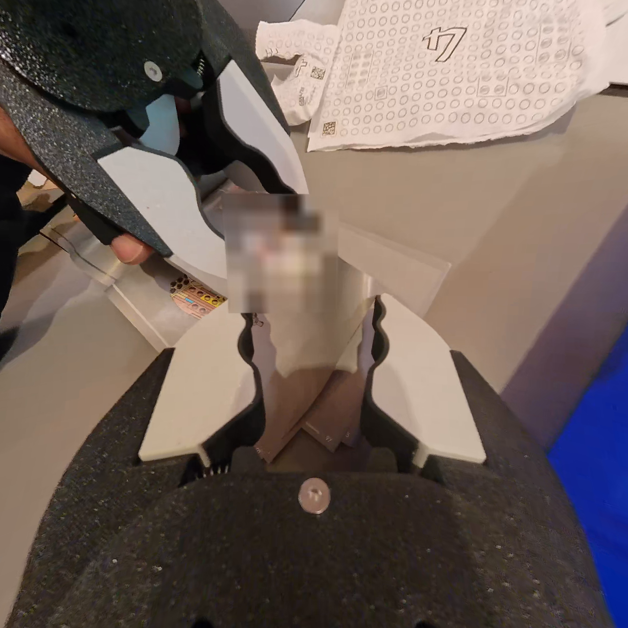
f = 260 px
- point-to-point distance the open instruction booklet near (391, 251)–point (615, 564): 6.3 in
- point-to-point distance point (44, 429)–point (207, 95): 9.5 in
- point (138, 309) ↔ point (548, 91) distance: 12.0 in
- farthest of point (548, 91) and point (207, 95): point (548, 91)
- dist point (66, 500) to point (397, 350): 3.5 in
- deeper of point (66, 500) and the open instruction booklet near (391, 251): the open instruction booklet near (391, 251)
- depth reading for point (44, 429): 7.4 in
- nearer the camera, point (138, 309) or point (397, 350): point (397, 350)
